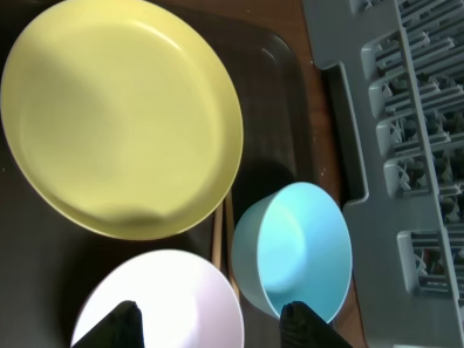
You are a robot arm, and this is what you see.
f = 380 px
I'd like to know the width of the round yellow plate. ~18.5 cm
